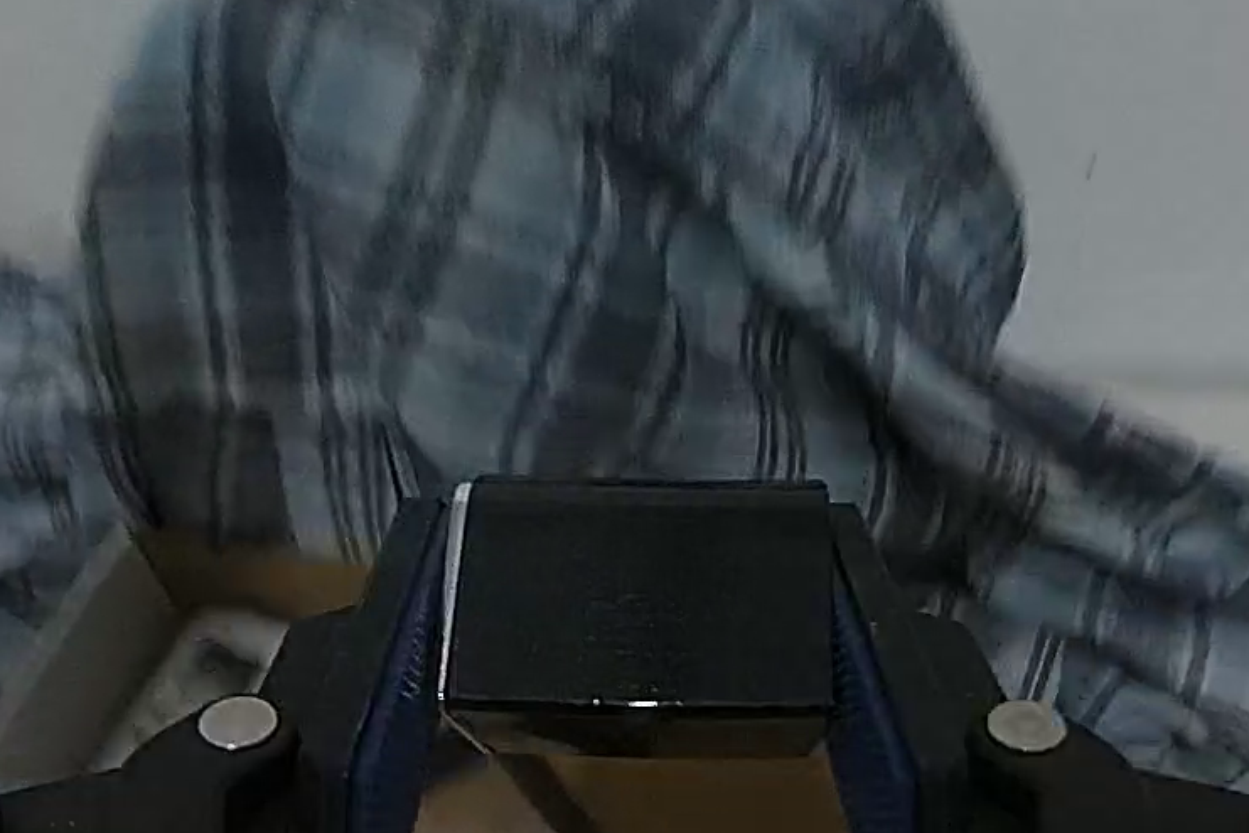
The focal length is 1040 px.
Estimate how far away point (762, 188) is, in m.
0.217
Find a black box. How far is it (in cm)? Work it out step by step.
Position in the image: (605, 614)
Edge pixels: (443, 615), (829, 621)
Apparent size = sqrt((829 - 443)^2 + (621 - 615)^2) = 386 px
True size ≈ 3.8 cm
Depth = focal length * true size / apparent size = 1040 * 3.8 / 386 = 10.2 cm
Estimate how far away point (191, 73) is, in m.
0.220
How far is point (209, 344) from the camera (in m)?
0.254
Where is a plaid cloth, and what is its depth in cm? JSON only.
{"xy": [578, 135], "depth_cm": 21.6}
